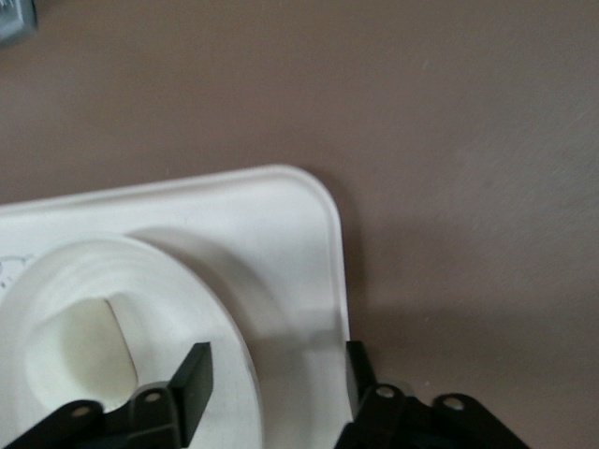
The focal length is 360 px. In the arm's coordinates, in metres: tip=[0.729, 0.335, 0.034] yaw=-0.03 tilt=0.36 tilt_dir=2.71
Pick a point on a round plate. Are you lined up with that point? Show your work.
Round plate: at (103, 317)
Going straight down, the gripper lands at: (298, 339)
Offset right in the picture ≈ -0.118 m
Offset up in the picture ≈ 0.007 m
Picture right, in the arm's axes = (cos(yaw), sin(yaw)) = (cos(-0.03), sin(-0.03)) = (1.000, -0.030)
Picture up, in the arm's axes = (-sin(yaw), cos(yaw)) = (0.030, 1.000)
Move = offset right × picture right + offset up × picture up = -0.118 × (1.000, -0.030) + 0.007 × (0.030, 1.000) = (-0.118, 0.011) m
New position = tip + move = (0.729, 0.335) + (-0.118, 0.011) = (0.611, 0.346) m
Distance to move = √((-0.118)² + 0.011²) = 0.119 m
Lined up (within 0.02 m)? 0.119 ≥ 0.02, so no
